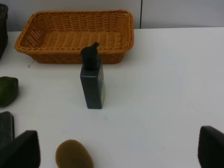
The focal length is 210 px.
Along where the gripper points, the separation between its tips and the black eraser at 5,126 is 10.2 inches.
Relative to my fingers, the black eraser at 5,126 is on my left.
